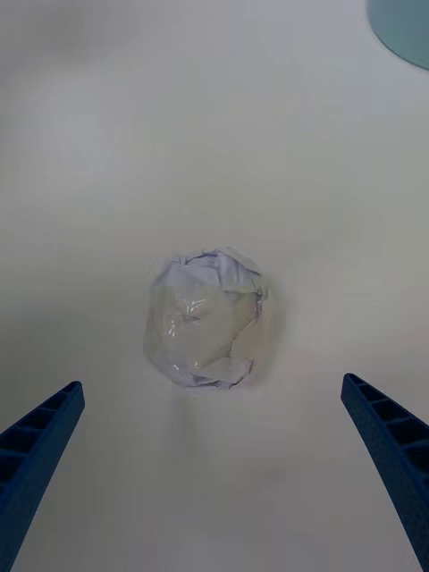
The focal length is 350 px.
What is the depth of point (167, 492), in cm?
21.1
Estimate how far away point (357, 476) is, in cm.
20.4
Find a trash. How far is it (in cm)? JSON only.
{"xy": [208, 320], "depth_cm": 17.1}
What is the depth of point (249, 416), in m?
0.219
